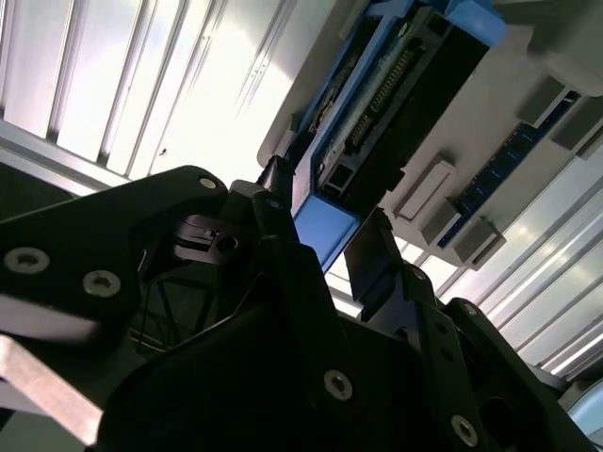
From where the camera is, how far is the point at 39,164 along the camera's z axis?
0.972 ft

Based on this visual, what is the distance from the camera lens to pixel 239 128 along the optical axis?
283 millimetres

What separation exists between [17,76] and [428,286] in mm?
313

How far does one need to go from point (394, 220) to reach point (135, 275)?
258 millimetres

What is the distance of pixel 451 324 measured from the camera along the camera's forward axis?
0.315ft

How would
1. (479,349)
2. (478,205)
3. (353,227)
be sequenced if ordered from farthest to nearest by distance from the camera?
(478,205)
(353,227)
(479,349)

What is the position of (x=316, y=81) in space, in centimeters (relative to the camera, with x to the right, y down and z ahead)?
(1.1, -9.9, 25.7)

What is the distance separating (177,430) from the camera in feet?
0.179

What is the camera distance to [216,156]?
295mm

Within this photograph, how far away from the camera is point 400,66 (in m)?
0.115

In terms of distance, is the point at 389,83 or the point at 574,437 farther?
the point at 389,83

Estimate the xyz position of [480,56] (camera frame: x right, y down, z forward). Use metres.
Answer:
(0.053, -0.049, 0.108)

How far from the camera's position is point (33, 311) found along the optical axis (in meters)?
0.057

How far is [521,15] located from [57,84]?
0.958 feet

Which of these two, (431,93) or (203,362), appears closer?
(203,362)

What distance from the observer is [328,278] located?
0.349 metres

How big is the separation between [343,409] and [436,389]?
24 mm

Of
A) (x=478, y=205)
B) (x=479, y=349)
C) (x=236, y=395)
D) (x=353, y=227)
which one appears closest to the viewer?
(x=236, y=395)

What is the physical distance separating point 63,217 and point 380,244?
0.097 m

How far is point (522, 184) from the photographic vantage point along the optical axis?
0.292 meters

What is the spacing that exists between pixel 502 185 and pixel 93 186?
0.330m

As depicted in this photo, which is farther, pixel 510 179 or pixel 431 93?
pixel 510 179

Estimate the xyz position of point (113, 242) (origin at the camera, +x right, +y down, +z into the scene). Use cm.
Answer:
(-3.6, 0.4, 7.3)
